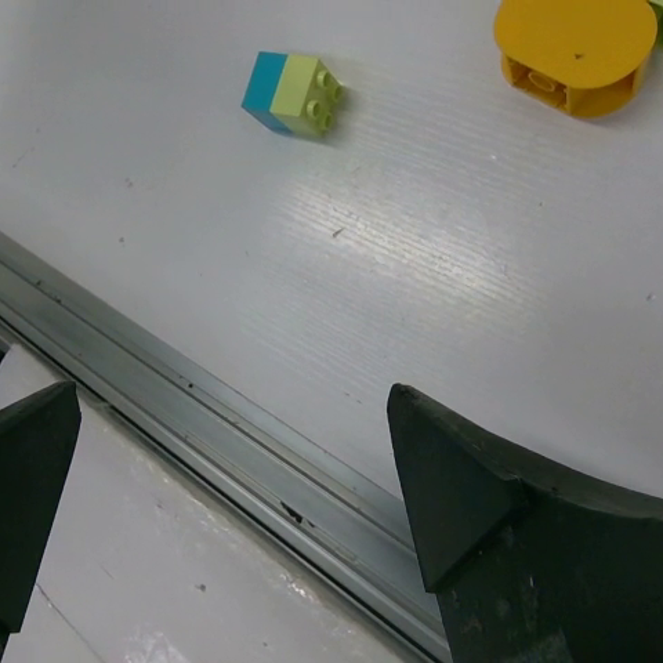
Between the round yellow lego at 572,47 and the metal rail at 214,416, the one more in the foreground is the round yellow lego.
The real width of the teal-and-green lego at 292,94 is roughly 0.051 m.
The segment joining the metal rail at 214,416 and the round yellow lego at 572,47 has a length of 0.256 m.
